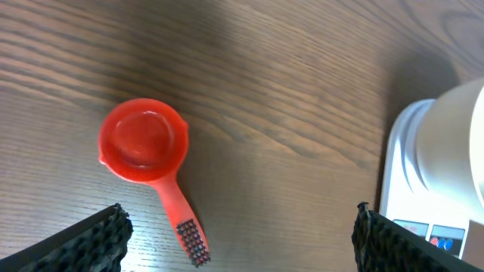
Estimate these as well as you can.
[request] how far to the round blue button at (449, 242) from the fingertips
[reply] 0.372 m
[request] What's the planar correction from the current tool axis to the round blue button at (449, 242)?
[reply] right: 0.274 m and down: 0.196 m
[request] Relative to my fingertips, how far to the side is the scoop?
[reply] left: 0.085 m
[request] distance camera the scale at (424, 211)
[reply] 0.305 m
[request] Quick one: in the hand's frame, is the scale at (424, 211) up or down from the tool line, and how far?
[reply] down: 0.147 m
